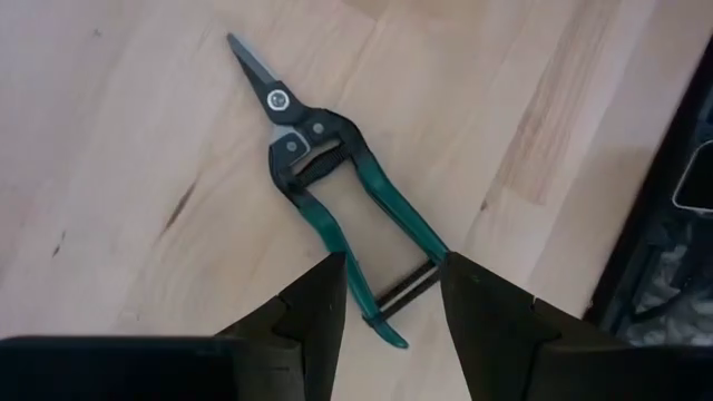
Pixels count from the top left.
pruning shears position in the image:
<323, 221>
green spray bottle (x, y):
not visible
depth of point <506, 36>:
20.8 centimeters
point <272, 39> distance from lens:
18.0 centimeters
